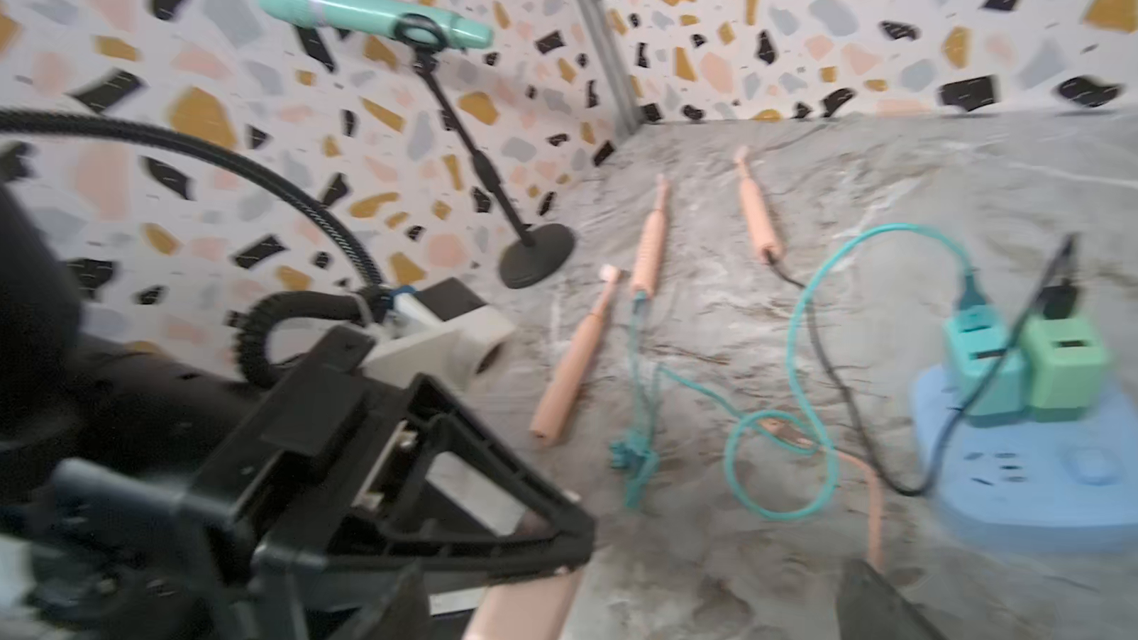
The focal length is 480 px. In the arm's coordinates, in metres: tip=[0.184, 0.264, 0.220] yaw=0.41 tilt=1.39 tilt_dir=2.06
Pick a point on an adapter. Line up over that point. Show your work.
Adapter: at (516, 624)
Spot straight below the gripper: below the image
Offset right in the image ≈ -0.052 m
Offset up in the image ≈ 0.013 m
Image right, in the arm's axes = (cos(yaw), sin(yaw)) = (cos(0.41), sin(0.41)) = (0.917, 0.399)
Image up, in the arm's axes = (-sin(yaw), cos(yaw)) = (-0.399, 0.917)
Move = offset right × image right + offset up × image up = -0.052 × (0.917, 0.399) + 0.013 × (-0.399, 0.917) = (-0.053, -0.009) m
Goal = tip + move = (0.184, 0.264) + (-0.053, -0.009) = (0.131, 0.255) m
Distance to move = √((-0.053)² + (-0.009)²) = 0.054 m
Lined up to begin with (within 0.02 m)? 0.054 ≥ 0.02, so no
